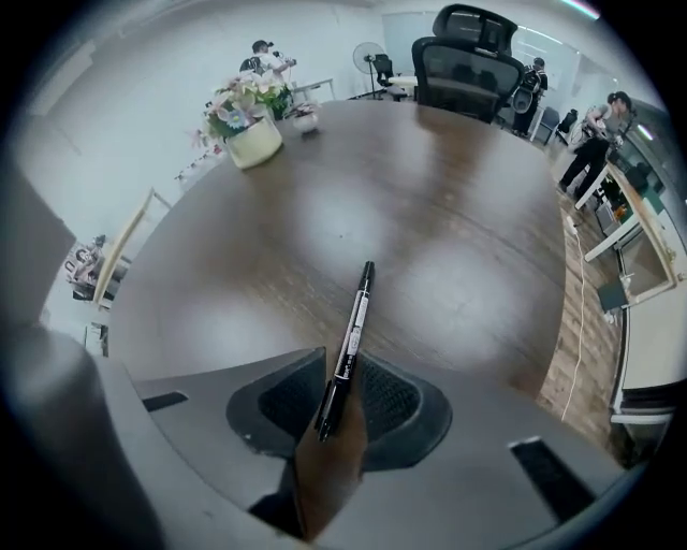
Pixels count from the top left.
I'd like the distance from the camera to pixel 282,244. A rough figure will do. Approximately 18 cm
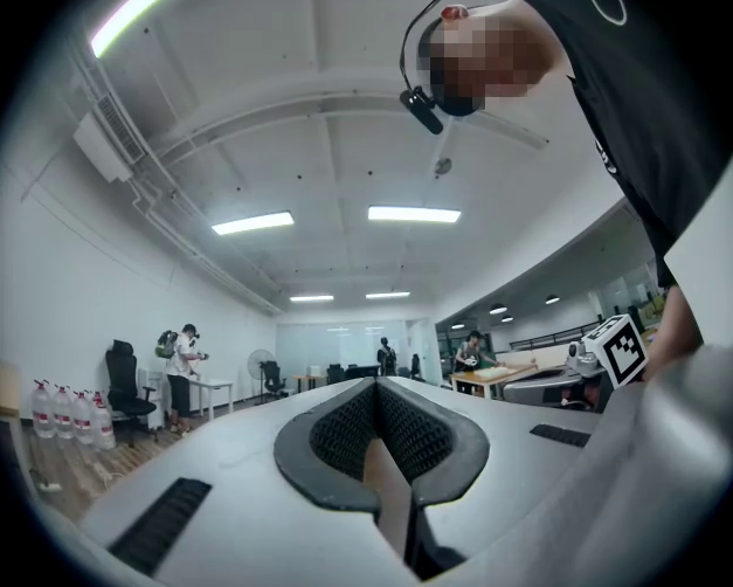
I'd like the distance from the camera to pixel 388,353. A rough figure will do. Approximately 396 cm
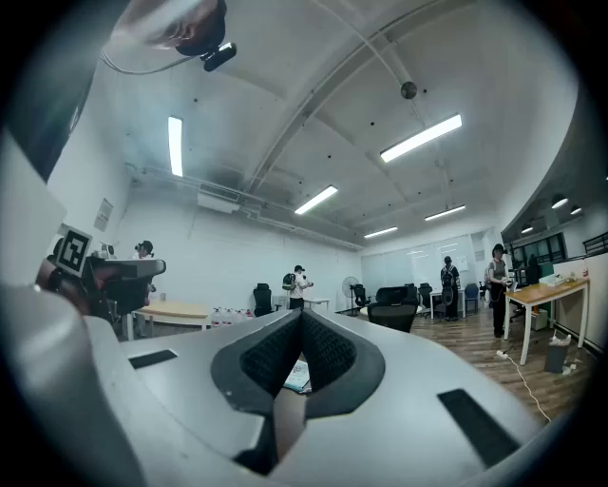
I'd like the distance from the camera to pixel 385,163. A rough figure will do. Approximately 285 cm
